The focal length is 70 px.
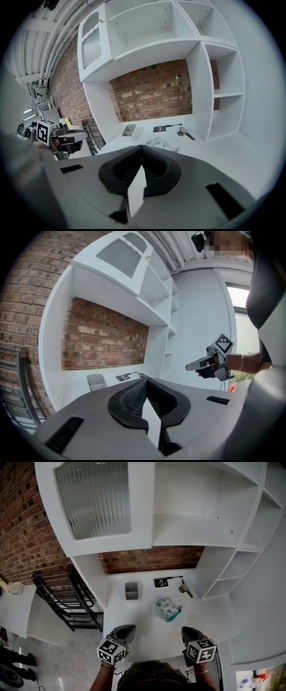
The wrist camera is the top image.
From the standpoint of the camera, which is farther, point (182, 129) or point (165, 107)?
point (165, 107)

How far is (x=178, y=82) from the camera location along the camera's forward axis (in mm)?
500

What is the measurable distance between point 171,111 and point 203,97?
330 millimetres

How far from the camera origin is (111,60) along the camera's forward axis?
256 mm

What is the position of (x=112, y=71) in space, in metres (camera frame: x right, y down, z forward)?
(-0.200, -0.284, 0.385)

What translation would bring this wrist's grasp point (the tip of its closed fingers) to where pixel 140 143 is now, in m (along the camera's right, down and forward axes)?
(-0.009, 0.149, 0.331)

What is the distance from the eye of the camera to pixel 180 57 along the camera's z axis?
34.8 cm

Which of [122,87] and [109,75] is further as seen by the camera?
[122,87]

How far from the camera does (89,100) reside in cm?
39.8

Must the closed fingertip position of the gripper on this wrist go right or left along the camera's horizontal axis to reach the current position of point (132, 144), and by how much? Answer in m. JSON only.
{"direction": "left", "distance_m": 0.065}

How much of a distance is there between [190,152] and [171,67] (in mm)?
609

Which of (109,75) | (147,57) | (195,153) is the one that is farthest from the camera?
(109,75)

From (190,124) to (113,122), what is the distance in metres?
0.680

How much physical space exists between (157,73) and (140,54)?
0.285 meters

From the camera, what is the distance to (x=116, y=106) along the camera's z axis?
28.12 inches

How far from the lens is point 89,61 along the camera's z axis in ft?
0.921

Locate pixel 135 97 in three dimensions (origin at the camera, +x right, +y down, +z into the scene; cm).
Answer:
(-6.9, -16.4, 62.9)

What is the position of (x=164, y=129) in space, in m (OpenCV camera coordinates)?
(0.171, 0.120, 0.521)

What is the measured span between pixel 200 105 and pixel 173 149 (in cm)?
30.4

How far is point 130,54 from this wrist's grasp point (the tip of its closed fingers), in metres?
0.360

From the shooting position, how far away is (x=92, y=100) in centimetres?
42.0

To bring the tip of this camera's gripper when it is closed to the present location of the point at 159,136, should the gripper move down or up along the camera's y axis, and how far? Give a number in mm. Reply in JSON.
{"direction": "down", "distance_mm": 106}

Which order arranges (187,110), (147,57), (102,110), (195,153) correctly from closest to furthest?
(195,153), (147,57), (102,110), (187,110)

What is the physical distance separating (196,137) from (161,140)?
23.1 cm

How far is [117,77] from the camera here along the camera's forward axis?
59.8 centimetres

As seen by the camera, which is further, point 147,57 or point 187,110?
point 187,110

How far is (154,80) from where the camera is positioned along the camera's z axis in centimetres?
54.1
